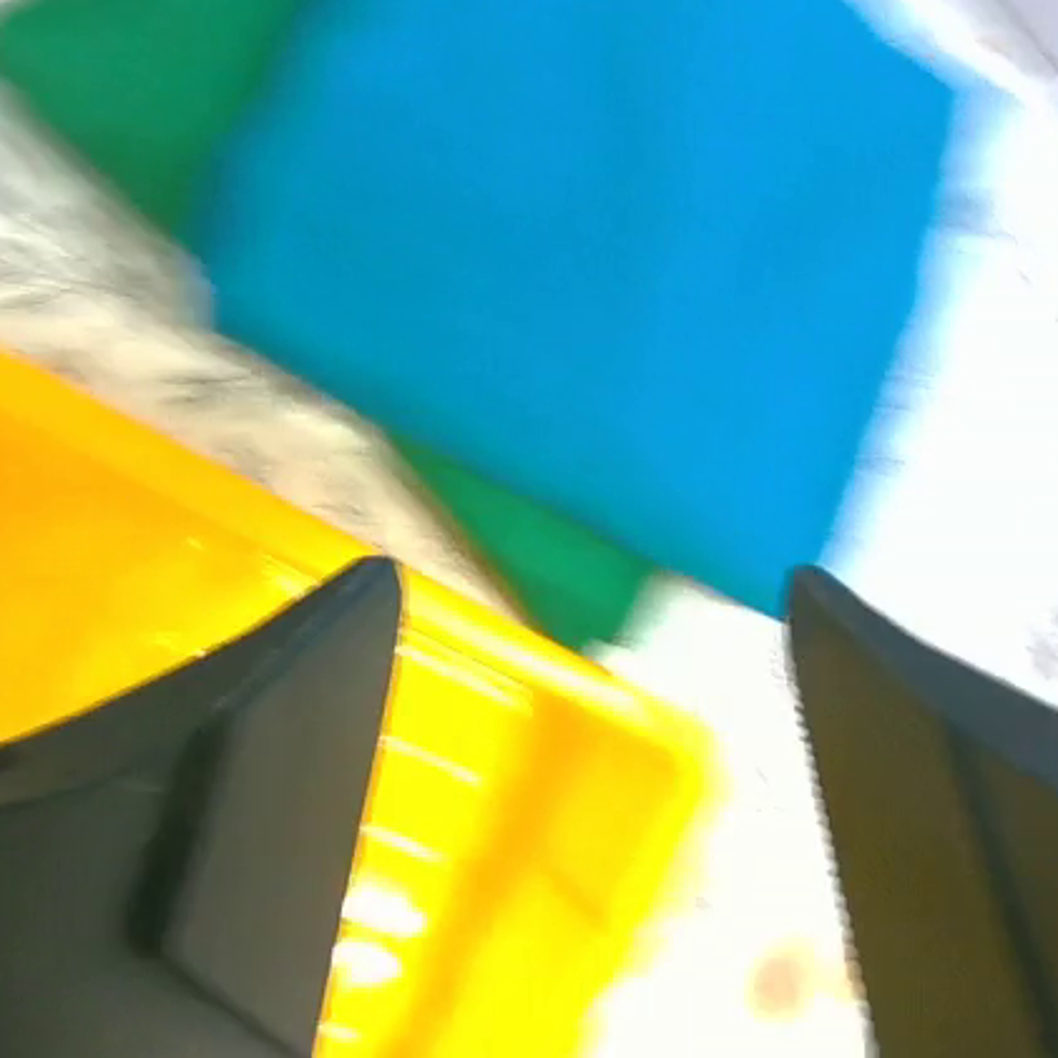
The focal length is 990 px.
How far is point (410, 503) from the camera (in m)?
0.302
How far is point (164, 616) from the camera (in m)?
0.271
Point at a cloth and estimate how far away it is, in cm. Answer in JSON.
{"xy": [576, 189], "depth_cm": 27.5}
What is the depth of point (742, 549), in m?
0.309
